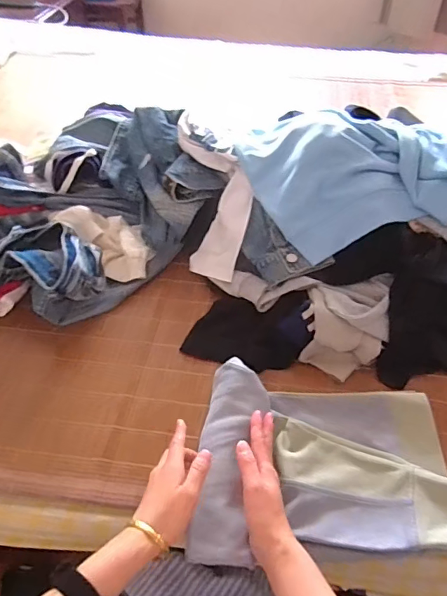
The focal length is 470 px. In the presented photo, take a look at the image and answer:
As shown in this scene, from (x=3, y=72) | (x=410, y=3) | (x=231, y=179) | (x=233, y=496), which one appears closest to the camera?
(x=233, y=496)

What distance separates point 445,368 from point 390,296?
0.445 ft

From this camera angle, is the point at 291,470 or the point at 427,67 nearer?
the point at 291,470

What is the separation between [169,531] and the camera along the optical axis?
1.528 feet

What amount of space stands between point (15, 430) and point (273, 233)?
47.6cm

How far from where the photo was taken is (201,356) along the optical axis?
27.88 inches

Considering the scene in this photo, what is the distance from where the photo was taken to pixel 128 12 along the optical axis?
7.863ft

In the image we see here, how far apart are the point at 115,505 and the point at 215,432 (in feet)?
0.472

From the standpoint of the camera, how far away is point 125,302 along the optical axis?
2.590ft

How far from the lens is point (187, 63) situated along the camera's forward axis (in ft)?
5.463

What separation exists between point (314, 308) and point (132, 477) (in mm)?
338

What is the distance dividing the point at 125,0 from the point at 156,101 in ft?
4.028

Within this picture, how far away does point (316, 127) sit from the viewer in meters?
0.781

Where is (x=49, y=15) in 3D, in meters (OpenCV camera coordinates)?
(-0.683, -1.110, 1.907)

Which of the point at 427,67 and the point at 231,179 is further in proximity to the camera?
the point at 427,67

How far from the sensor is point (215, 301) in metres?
0.788

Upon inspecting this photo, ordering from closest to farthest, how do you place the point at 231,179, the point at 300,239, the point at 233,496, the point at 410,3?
1. the point at 233,496
2. the point at 300,239
3. the point at 231,179
4. the point at 410,3

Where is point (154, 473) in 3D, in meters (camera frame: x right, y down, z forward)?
(-0.077, 0.197, 0.518)

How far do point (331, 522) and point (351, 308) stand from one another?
0.301 metres

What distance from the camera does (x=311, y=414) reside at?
64.1cm

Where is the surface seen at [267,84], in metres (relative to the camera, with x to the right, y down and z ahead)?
(0.149, -0.710, 1.580)

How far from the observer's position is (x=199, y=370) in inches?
27.03

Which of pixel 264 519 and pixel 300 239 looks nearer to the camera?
pixel 264 519
